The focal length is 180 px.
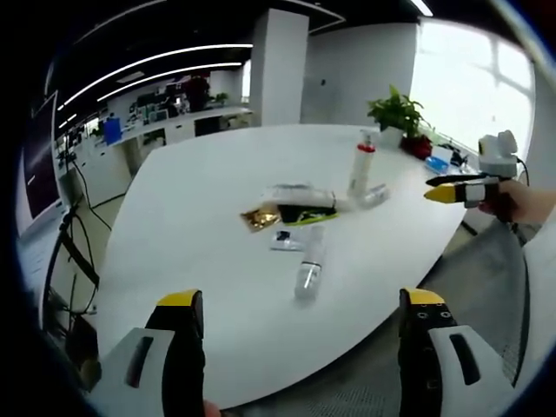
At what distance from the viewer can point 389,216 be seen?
1.270ft

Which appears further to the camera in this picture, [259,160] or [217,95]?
[217,95]

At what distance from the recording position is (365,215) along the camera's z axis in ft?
1.265

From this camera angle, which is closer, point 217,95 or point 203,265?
point 203,265

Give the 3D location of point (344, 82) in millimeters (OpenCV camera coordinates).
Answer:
(792, -2127, 2339)

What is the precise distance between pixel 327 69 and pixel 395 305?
352.2cm

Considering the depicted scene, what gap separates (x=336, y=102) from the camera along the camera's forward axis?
2.653 meters

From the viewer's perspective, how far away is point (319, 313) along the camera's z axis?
0.212 metres

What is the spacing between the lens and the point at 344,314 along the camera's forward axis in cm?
20.9

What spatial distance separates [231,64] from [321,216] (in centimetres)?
611.4

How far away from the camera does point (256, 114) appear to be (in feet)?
8.548

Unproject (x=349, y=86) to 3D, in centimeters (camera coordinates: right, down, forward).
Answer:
(85.6, -200.9, 230.5)

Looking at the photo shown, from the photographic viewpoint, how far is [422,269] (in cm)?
26.4

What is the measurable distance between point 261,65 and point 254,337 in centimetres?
300.2

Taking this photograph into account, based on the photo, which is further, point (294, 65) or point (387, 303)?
point (294, 65)

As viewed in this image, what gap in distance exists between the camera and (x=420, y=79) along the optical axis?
1.407m

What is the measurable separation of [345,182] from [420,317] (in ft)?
1.547

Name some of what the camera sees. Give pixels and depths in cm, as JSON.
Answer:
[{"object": "small sachet", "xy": [285, 240], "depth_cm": 31.3}, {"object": "gold sachet", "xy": [258, 218], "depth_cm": 35.6}, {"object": "white tube", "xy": [302, 196], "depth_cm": 37.4}, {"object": "black-and-green packet", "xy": [306, 214], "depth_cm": 37.2}, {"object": "pump bottle", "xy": [361, 165], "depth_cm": 39.8}, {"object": "potted plant", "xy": [398, 113], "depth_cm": 82.1}]
